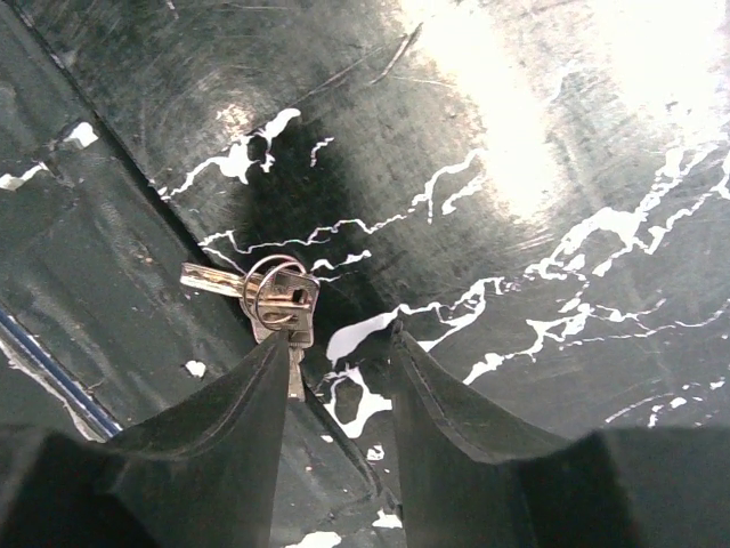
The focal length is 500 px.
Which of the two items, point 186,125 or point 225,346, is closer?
point 186,125

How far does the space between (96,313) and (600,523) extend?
5.97 inches

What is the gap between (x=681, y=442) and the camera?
0.112ft

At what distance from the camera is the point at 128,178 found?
5.31 inches

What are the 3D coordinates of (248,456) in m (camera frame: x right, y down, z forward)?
(-0.020, 0.032, 0.085)

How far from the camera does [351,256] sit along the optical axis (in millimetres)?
146

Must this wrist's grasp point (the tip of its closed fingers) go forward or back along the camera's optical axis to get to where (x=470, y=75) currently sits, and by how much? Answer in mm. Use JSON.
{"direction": "back", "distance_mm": 19}

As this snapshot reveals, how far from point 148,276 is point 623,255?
0.143m

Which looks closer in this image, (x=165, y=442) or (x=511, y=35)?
(x=165, y=442)

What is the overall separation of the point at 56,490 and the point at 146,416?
14.3 centimetres

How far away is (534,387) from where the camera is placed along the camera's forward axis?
0.552 feet

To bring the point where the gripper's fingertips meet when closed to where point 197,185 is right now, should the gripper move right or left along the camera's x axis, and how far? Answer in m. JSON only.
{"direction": "left", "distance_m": 0.038}

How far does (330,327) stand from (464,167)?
0.204ft

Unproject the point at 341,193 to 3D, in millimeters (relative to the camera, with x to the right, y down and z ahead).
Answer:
(-7, -23, 139)

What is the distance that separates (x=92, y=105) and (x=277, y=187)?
2.05 inches

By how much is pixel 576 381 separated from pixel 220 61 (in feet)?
0.483

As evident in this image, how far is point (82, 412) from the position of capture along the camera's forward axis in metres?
0.161

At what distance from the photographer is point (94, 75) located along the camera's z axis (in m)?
0.123

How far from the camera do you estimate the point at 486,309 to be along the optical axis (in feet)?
0.511

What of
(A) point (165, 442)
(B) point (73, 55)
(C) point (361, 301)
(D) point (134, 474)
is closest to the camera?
(D) point (134, 474)

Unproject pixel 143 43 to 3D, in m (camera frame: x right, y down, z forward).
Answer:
(-0.056, -0.057, 0.121)

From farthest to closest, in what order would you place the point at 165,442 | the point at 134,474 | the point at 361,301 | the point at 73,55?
the point at 361,301 > the point at 73,55 > the point at 165,442 > the point at 134,474

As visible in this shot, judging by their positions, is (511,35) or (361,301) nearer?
(511,35)

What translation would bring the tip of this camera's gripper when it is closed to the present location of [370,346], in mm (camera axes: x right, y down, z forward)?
(10, 3, 9)

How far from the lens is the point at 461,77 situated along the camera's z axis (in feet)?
0.424

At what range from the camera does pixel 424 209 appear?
5.60 inches

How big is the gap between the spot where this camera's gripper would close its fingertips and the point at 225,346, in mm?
38
